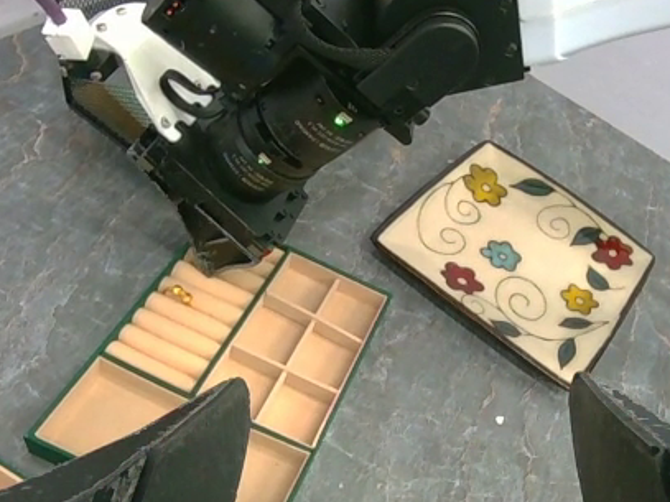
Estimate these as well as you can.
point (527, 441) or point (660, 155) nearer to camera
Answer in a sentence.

Between point (527, 441) and point (660, 155), the one that comes first in depth is point (527, 441).

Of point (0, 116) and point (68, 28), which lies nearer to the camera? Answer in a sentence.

Of point (0, 116) and point (68, 28), the lower depth value goes to point (68, 28).

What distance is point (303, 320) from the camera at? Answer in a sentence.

Along the camera's viewing axis, point (303, 320) is 0.486 m out.

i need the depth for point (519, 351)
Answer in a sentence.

In camera coordinates, point (519, 351) has a depth of 0.499 m.

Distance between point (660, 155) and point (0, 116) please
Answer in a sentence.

A string stretched from point (660, 155) to point (0, 116) would measure 0.729 m.

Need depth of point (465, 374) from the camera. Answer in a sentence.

From the lens, point (465, 374) is about 0.494 m away.

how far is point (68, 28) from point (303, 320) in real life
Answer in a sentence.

The straight-line distance between point (303, 320) and point (68, 28) is 0.238 m.

